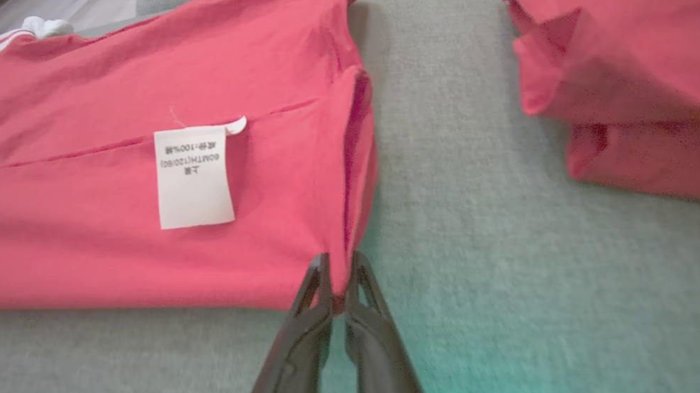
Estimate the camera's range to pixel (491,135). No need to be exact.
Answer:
The depth is 15 cm.
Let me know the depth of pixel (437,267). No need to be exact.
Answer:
Pixel (437,267) sits about 12 cm away.
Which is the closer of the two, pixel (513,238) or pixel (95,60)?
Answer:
Going with pixel (513,238).
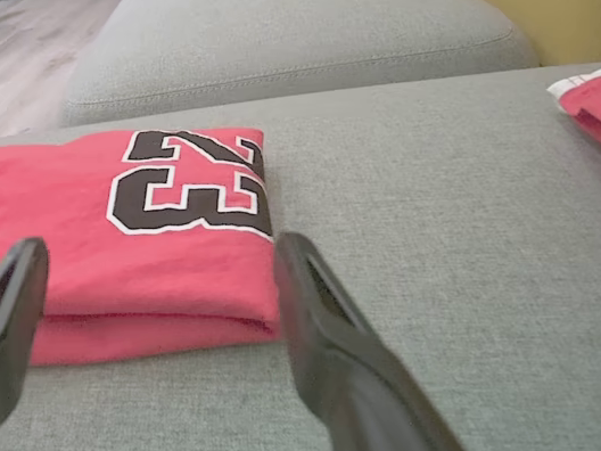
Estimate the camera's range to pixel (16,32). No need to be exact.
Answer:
The depth is 249 cm.
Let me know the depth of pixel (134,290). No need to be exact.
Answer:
Pixel (134,290) sits about 21 cm away.
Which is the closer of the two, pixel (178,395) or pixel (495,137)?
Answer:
Going with pixel (178,395).
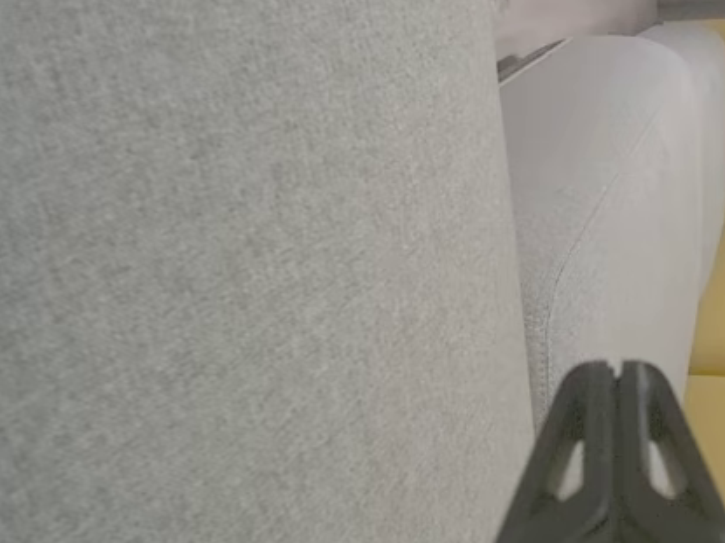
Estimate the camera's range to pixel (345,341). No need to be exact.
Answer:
The depth is 23 cm.
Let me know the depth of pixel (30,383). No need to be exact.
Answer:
Pixel (30,383) sits about 15 cm away.
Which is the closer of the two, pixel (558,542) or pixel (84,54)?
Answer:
Going with pixel (558,542).
